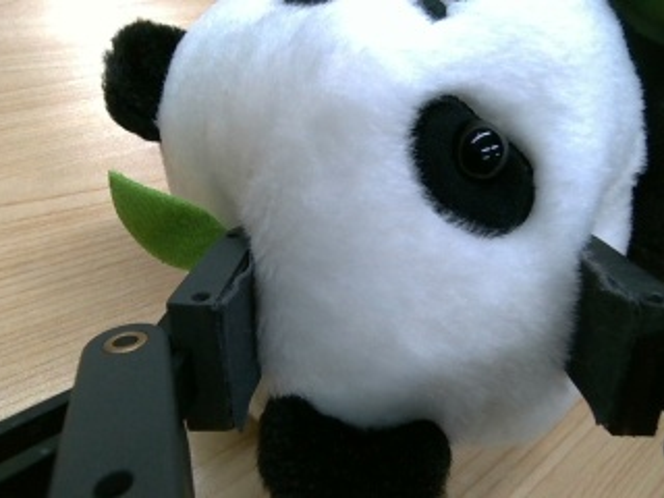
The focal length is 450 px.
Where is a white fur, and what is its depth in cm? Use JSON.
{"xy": [416, 320], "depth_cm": 7.9}
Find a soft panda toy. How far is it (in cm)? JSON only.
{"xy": [407, 133], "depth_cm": 7.7}
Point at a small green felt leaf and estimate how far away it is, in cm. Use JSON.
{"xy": [175, 229], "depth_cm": 10.1}
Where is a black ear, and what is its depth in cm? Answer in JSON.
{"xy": [137, 57], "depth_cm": 11.8}
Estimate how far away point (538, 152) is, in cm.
8.1
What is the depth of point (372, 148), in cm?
7.8
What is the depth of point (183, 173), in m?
0.100
